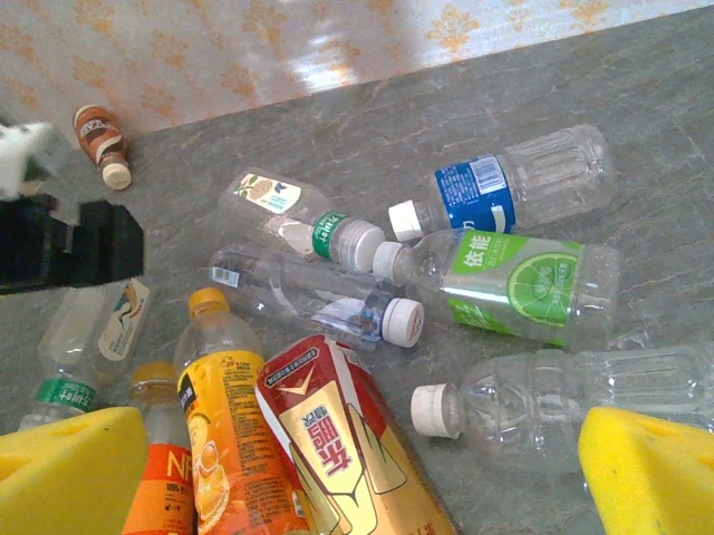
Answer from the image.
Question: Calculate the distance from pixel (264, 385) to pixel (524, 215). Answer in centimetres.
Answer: 21.6 centimetres

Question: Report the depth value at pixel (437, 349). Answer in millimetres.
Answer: 314 millimetres

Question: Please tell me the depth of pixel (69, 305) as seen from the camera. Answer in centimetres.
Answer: 38.5 centimetres

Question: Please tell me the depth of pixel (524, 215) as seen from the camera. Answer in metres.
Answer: 0.318 metres

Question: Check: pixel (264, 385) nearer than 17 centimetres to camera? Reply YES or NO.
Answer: NO

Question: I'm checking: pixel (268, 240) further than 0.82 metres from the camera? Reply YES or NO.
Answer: NO

